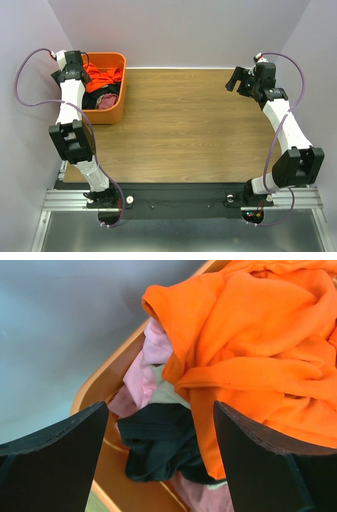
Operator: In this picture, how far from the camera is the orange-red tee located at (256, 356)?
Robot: The z-distance from the camera to the orange-red tee located at (256, 356) is 0.154 m.
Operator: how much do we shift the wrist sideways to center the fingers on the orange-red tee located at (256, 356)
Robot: With respect to the gripper tips, the lateral displacement of the orange-red tee located at (256, 356) is 0.068 m to the right.
